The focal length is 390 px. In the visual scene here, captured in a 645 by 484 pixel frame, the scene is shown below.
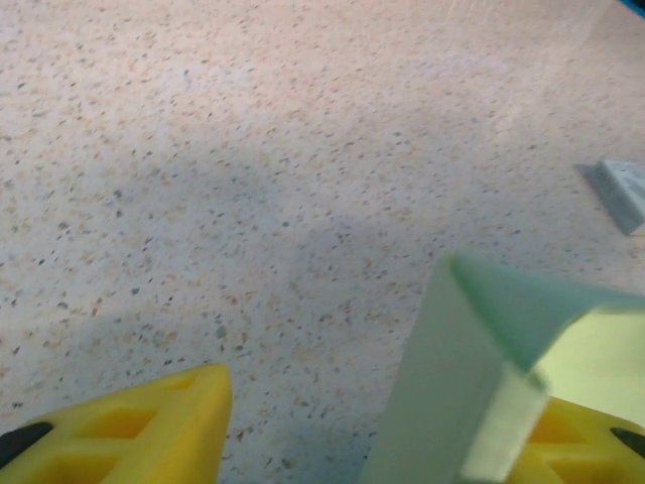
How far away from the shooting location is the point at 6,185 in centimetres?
17.2

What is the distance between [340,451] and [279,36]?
0.907ft

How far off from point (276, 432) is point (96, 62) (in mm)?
229

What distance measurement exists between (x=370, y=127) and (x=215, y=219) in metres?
0.124

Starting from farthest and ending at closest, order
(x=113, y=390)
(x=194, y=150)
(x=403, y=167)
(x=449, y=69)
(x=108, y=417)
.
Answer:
(x=449, y=69) → (x=403, y=167) → (x=194, y=150) → (x=113, y=390) → (x=108, y=417)

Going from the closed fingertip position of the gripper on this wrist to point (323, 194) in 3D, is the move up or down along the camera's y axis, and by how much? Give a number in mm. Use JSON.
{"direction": "up", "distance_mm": 60}

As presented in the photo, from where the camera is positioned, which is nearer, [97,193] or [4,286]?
[4,286]

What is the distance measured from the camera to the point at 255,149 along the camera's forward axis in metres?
0.219

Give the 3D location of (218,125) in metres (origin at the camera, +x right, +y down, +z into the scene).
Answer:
(-0.060, -0.066, 0.224)

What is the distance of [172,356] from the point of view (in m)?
0.148

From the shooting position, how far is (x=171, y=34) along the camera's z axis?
0.863 ft

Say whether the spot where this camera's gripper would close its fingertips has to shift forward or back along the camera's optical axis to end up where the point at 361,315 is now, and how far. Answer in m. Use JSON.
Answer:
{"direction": "forward", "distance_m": 0.084}

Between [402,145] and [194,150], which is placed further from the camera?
[402,145]

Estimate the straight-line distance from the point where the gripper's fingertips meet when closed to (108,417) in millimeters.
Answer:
46

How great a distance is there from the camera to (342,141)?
24.0 centimetres

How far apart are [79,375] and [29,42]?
0.671ft

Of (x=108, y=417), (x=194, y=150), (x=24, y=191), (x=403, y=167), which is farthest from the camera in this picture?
(x=403, y=167)

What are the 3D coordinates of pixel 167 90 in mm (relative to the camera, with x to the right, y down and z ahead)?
(-92, -89, 231)

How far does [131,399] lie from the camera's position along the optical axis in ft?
0.236

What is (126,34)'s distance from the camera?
252 mm

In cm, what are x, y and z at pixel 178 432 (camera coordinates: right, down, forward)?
(-2.4, 3.2, 6.4)

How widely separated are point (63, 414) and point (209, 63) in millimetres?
240

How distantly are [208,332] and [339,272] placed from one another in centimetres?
6.5

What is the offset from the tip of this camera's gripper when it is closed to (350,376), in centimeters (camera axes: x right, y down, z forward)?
(1.0, 2.1, 6.7)

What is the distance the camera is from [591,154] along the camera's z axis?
30.0 cm

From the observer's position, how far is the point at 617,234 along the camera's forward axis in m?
0.252

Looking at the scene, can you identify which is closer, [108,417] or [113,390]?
[108,417]
